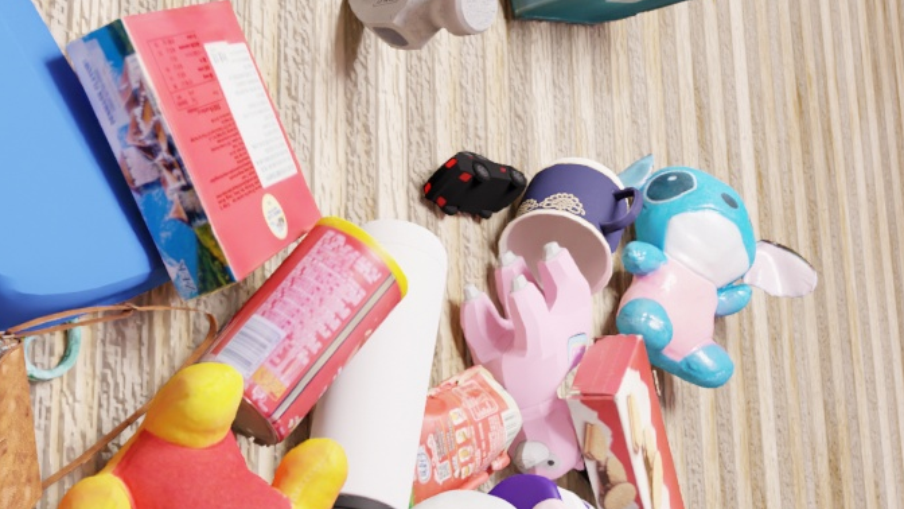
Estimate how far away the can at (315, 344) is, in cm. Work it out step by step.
Edges: (382, 247), (234, 427)
True size ~ 13.2 cm
Size in the image = sqrt((382 - 234)**2 + (427 - 247)**2) = 233 px
Focal length ~ 1230 px
Distance from the camera = focal length * true size / size in the image = 1230 * 13.2 / 233 = 69.7 cm
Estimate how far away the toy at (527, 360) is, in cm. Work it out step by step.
Edges: (549, 242), (549, 479)
True size ~ 17.3 cm
Size in the image = 479 - 242 = 237 px
Distance from the camera = focal length * true size / size in the image = 1230 * 17.3 / 237 = 89.8 cm
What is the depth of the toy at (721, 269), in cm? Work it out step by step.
Edges: (645, 156), (795, 296)
True size ~ 17.7 cm
Size in the image = sqrt((795 - 645)**2 + (296 - 156)**2) = 205 px
Distance from the camera = focal length * true size / size in the image = 1230 * 17.7 / 205 = 106.2 cm
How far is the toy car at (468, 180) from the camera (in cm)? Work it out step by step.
Edges: (422, 184), (526, 184)
True size ~ 7.5 cm
Size in the image = 526 - 422 = 104 px
Distance from the camera = focal length * true size / size in the image = 1230 * 7.5 / 104 = 88.7 cm
